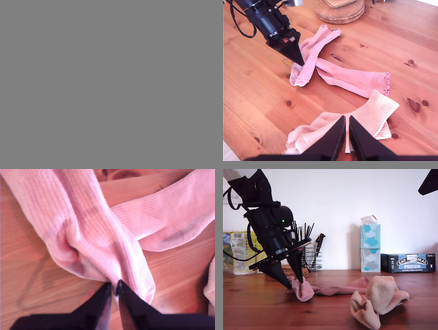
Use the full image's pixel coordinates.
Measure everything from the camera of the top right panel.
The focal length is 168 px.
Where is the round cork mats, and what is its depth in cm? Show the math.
Pixel: (340, 10)
Edges: (314, 9), (364, 9)
Size in the image = 364 − 314 = 50 px
Physical size ≈ 17.0 cm
Distance from the camera = focal length × physical size ÷ size in the image = 168 × 17.0 ÷ 50 = 57.1 cm
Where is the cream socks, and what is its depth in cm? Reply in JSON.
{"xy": [371, 114], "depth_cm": 34.9}
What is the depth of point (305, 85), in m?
0.42
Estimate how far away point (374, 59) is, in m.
0.47
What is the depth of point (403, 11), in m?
0.60
